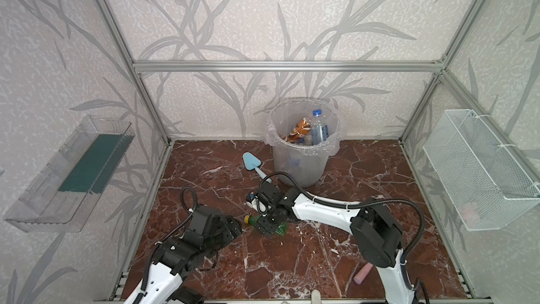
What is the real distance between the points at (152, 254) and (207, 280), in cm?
35.6
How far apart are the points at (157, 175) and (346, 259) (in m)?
0.889
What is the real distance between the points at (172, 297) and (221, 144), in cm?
72.6
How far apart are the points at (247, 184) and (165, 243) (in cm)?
56.0
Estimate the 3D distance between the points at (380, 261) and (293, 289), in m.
0.381
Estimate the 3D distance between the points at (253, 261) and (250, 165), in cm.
42.7
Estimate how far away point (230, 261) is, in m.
0.864
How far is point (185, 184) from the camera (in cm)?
107.5
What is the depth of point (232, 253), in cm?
88.2
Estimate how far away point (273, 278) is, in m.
0.827
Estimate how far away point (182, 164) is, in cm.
114.7
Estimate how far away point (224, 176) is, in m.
1.101
